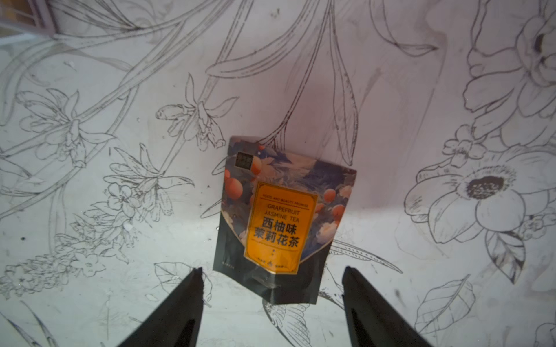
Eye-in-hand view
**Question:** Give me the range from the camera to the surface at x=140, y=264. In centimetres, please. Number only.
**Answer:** 13.8

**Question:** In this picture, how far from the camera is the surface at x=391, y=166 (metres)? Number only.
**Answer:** 0.121

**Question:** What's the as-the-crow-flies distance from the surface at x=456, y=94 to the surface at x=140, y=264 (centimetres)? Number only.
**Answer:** 22.4

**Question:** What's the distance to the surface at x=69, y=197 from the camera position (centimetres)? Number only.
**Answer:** 12.5

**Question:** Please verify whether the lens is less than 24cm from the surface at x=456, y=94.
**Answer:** yep

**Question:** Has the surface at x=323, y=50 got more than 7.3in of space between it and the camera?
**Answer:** nope

